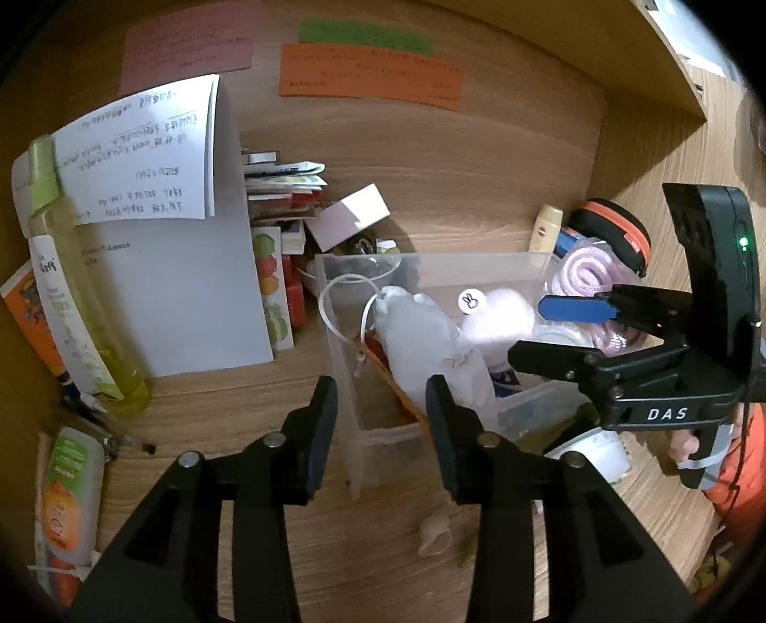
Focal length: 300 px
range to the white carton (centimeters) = 25.1
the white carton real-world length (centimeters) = 7.1
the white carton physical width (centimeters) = 3.3
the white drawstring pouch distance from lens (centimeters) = 15.5
